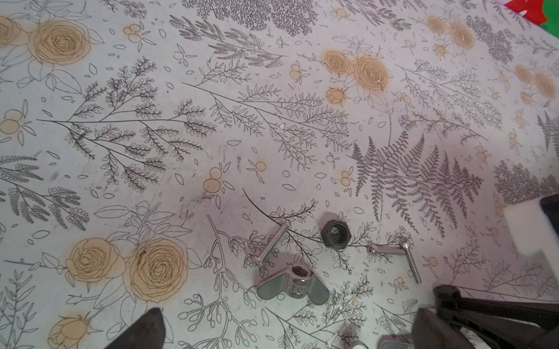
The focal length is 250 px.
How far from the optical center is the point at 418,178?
0.248 meters

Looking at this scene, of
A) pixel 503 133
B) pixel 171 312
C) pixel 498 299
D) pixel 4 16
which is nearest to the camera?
pixel 171 312

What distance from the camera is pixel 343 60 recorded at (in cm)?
27.0

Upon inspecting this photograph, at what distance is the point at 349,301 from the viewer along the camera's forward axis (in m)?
0.201

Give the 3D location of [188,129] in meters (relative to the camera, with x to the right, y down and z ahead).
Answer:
(-0.074, -0.035, 0.212)

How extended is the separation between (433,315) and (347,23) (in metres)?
0.291

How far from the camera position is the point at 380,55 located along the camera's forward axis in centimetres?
28.4

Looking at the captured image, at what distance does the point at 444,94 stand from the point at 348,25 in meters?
0.137

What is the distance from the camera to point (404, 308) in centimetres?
20.8

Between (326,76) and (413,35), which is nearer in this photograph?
(326,76)

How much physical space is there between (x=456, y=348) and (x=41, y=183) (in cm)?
24.2

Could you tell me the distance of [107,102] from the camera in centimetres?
20.5

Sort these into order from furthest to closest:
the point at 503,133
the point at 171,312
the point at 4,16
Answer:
the point at 503,133 → the point at 4,16 → the point at 171,312

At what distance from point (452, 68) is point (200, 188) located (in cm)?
32.7

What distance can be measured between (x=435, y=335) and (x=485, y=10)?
46.7 cm

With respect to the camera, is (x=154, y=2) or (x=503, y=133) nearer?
(x=154, y=2)

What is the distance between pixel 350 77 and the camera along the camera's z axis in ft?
0.872

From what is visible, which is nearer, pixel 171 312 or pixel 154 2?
pixel 171 312

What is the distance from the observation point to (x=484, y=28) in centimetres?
34.5

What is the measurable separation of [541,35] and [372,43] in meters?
0.318

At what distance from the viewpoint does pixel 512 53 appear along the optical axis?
1.128ft

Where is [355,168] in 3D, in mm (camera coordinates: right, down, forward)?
(73, -5, 236)

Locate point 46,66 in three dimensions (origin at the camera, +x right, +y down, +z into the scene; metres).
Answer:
(-0.176, -0.077, 0.203)
